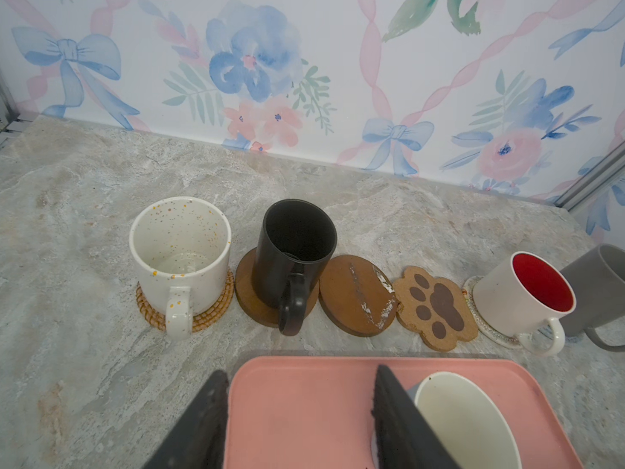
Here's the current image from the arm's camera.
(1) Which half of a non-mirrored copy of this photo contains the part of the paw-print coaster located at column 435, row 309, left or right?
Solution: Right.
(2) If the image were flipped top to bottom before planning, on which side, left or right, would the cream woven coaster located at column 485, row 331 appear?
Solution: Right.
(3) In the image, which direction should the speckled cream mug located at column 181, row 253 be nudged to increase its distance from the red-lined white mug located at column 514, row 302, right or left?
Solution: Left.
